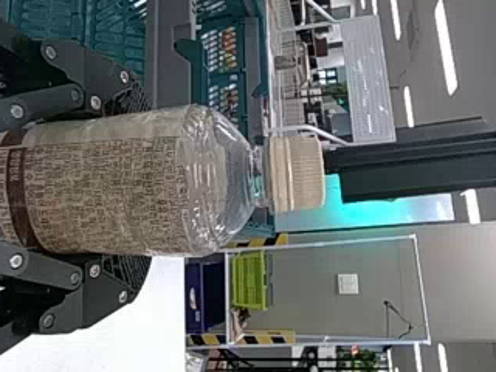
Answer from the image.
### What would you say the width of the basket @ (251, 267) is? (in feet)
About 0.7 ft.

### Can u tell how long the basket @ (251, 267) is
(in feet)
About 1.0 ft.

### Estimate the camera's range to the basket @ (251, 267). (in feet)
About 6.5 ft.

